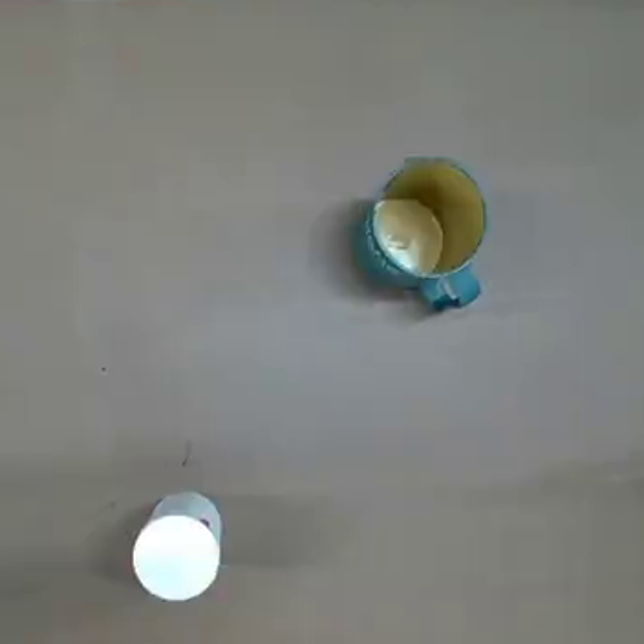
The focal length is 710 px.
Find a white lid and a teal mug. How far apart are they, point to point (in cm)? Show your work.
White lid: at (178, 551), depth ≈ 47.2 cm
Teal mug: at (421, 227), depth ≈ 56.3 cm
Gap in the image plane ≈ 30.3 cm
Depth gap = 56.3 − 47.2 = 9.1 cm
Distance = √(gap in the image plane² + depth gap²) = √(30.3² + 9.1²) = 31.6 cm
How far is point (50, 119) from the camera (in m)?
0.557
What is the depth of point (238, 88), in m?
0.561
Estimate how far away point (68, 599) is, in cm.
58.1
